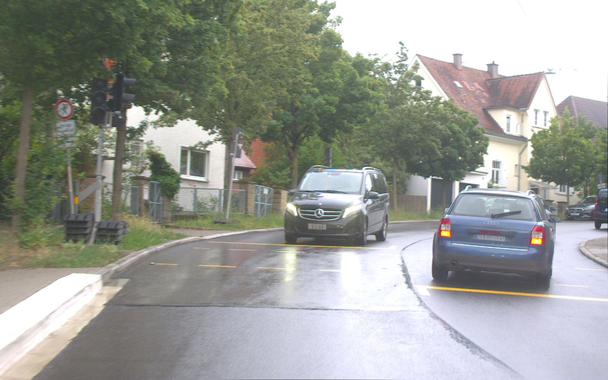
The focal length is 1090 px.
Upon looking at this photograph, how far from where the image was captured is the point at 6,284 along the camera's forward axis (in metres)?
12.6

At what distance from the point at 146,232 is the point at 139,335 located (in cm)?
1041

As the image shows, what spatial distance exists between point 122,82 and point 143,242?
2861 mm

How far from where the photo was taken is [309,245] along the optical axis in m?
23.2

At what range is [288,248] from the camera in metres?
21.7

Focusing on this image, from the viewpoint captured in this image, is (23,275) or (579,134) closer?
(23,275)

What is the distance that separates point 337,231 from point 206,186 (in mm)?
19292

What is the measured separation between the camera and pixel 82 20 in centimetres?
1526

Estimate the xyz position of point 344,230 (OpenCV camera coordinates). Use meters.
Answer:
(0.97, 1.01, 24.83)

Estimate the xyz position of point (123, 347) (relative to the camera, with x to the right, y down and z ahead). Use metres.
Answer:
(-1.52, 1.37, 9.27)

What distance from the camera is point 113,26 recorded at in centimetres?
1527

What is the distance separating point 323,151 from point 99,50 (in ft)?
112

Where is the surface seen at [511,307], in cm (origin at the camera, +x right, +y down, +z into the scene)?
(252, 145, 1303)

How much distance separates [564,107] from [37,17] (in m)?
63.4

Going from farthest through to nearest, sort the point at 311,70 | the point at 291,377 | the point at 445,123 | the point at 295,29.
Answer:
the point at 445,123
the point at 311,70
the point at 295,29
the point at 291,377

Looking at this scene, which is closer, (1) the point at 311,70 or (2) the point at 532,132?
(1) the point at 311,70

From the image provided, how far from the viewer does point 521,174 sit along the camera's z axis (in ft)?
238

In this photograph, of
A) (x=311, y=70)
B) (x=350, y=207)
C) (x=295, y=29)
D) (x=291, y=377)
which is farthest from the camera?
(x=311, y=70)

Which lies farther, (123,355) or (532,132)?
(532,132)

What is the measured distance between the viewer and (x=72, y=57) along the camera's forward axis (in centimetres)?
1630

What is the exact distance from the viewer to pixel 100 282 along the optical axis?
1278cm

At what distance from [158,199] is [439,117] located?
59.8ft

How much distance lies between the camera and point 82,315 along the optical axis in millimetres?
11014
